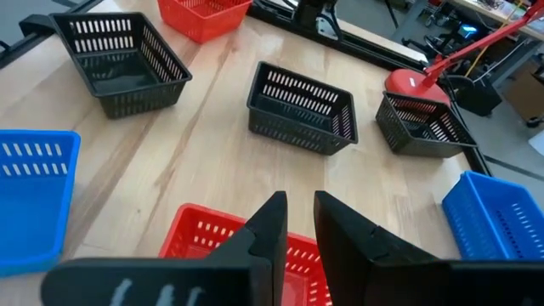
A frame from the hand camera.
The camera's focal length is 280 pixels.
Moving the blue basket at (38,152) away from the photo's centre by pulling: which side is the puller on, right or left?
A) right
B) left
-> B
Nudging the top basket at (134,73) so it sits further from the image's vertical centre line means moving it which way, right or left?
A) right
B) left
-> B
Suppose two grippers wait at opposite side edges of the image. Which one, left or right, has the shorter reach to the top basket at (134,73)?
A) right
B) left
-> B
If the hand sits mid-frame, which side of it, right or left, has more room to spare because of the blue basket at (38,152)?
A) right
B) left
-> A
